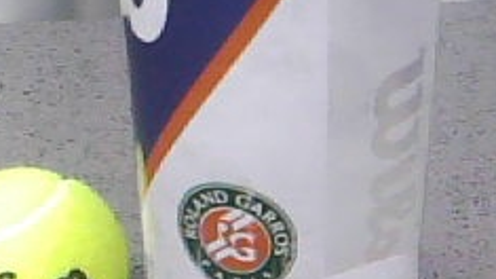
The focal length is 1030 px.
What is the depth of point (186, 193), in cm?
23.1
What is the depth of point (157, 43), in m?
0.21
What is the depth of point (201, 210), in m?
0.23
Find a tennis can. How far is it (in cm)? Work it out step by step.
Pixel: (277, 110)
Edge pixels: (134, 118), (434, 87)
Span in pixels = sqrt((434 - 134)^2 + (118 - 87)^2) = 302 px
Real span: about 6.8 cm
Distance = focal length * real span / span in pixels = 1030 * 6.8 / 302 = 23.2 cm
